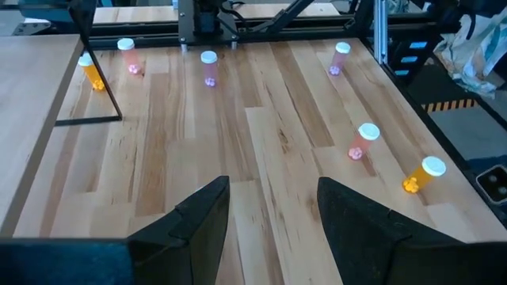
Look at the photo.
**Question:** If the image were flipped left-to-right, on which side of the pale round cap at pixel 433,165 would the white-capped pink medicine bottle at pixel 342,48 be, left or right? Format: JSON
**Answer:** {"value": "right"}

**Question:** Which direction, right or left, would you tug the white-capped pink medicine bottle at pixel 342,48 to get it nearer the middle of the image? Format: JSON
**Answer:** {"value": "left"}

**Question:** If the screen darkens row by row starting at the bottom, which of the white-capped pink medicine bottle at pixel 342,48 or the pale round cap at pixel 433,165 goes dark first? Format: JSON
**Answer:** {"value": "the pale round cap"}

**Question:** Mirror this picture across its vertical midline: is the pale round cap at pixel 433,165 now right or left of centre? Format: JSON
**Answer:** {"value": "left"}

